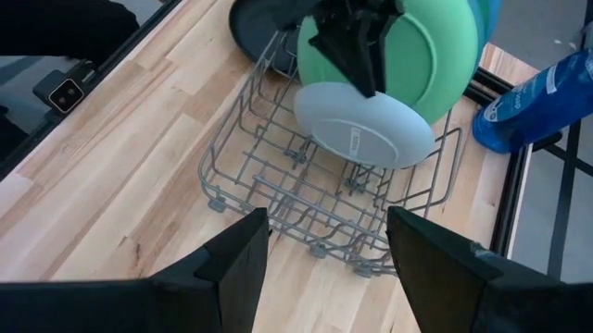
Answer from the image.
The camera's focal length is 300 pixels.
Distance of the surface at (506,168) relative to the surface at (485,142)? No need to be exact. 0.07 metres
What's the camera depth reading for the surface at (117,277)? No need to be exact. 0.41 metres
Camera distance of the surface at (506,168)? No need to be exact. 0.59 metres
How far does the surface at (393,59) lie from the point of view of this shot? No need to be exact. 0.37 metres
